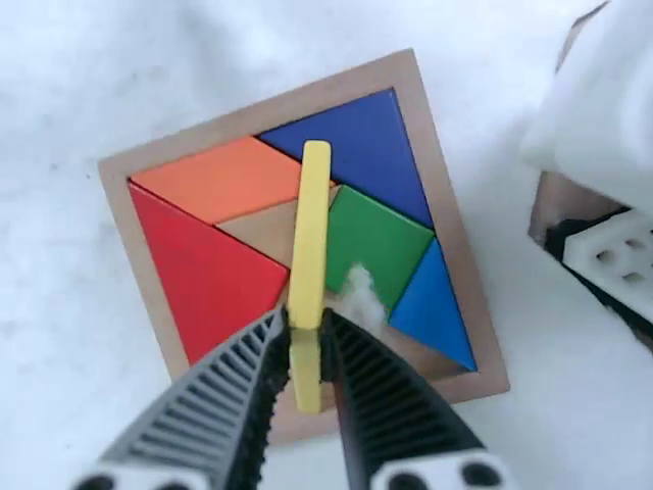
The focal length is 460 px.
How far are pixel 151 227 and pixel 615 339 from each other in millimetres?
165

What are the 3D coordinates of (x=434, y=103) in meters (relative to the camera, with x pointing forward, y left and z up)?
(0.152, -0.036, 0.046)

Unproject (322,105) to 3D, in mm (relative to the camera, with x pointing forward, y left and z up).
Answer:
(154, 1, 46)

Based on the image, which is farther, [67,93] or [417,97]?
[67,93]

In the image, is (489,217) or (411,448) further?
(489,217)

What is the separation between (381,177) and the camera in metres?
0.15

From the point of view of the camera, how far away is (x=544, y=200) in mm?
149

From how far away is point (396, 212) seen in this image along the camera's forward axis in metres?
0.15

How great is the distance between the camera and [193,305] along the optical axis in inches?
6.83

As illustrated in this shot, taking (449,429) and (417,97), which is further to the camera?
(417,97)

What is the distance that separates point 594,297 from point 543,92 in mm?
68

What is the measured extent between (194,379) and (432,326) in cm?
8.8

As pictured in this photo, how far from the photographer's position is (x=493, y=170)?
0.15 metres

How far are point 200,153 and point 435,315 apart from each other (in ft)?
0.33

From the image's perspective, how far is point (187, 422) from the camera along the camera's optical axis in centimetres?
8.6

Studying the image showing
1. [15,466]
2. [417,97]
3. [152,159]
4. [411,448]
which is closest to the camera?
[411,448]

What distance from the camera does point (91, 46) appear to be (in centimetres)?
17.3

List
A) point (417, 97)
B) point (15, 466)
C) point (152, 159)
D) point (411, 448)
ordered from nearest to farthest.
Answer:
point (411, 448) → point (417, 97) → point (152, 159) → point (15, 466)

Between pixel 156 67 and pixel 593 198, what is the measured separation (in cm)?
15.7

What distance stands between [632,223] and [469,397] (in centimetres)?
7.5

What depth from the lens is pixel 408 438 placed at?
0.278 feet

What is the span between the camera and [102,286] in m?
0.19

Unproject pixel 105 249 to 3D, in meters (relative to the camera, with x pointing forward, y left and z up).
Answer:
(0.184, 0.088, -0.002)
